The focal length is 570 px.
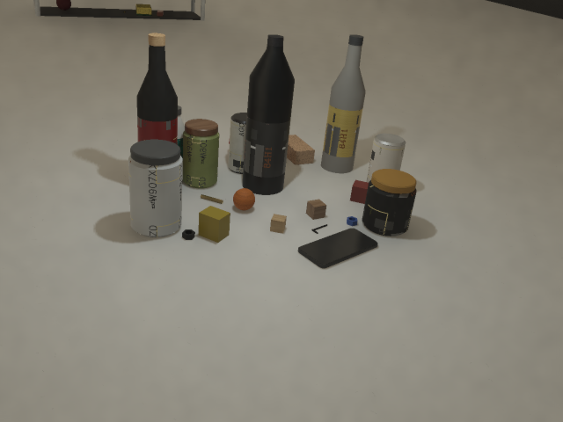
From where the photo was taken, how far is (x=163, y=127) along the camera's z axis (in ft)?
3.50

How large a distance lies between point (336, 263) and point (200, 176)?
357mm

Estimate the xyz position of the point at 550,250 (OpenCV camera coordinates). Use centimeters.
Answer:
(50.9, 7.4, 107.6)

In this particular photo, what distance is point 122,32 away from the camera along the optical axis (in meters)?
2.43

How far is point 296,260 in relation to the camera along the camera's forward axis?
0.96 metres

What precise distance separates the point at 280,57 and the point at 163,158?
12.37 inches

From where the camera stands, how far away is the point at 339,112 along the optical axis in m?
1.24

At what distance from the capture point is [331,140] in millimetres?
1277

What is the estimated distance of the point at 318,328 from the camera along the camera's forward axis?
808 mm

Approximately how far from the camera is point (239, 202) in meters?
1.08

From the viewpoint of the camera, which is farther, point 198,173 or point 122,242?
point 198,173

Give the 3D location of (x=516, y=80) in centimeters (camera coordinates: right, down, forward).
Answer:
(96.2, -53.4, 232.1)

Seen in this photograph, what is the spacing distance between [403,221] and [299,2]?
3.06 meters

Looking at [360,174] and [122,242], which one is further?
[360,174]

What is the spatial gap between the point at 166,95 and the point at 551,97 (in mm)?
1644

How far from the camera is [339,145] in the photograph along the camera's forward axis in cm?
127.3

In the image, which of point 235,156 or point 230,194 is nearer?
point 230,194

